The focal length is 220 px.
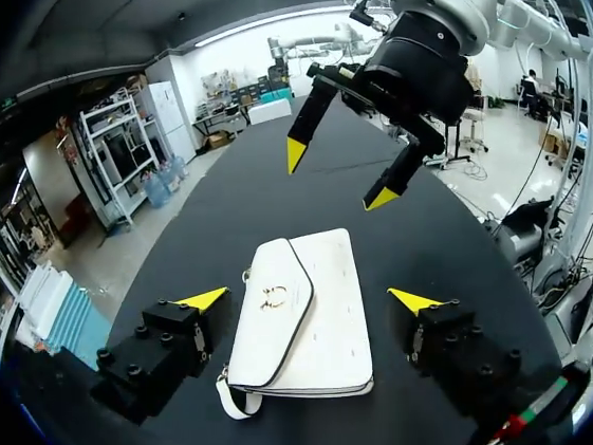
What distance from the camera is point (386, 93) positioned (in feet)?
0.491

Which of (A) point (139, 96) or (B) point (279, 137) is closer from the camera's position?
(B) point (279, 137)

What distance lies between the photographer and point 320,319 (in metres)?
0.198

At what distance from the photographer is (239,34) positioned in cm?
377.4

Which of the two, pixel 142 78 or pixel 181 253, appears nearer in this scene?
pixel 181 253

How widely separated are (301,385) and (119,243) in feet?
10.921

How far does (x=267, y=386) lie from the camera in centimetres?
15.7

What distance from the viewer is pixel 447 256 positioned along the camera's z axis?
0.269 meters

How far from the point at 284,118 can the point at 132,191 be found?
321.0cm

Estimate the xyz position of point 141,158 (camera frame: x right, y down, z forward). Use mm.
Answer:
(-2725, -1089, 3094)

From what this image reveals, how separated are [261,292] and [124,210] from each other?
3.406 metres

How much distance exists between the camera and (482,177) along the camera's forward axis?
1.586 metres

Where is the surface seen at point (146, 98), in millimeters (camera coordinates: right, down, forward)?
(-2936, -2331, 3093)

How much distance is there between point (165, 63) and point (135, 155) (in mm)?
2559

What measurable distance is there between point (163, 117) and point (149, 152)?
858 mm

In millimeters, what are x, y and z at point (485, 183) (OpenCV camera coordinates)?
(1749, -350, 1501)

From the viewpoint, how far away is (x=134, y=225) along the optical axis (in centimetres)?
269.6

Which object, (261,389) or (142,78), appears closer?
(261,389)

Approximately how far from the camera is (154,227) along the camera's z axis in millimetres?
2444

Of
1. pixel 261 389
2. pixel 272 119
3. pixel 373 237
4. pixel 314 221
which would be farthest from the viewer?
pixel 272 119

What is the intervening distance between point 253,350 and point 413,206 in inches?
13.95

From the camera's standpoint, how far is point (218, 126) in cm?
483.5

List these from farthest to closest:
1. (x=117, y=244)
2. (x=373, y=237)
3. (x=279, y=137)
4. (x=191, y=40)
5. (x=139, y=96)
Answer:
(x=191, y=40)
(x=139, y=96)
(x=117, y=244)
(x=279, y=137)
(x=373, y=237)
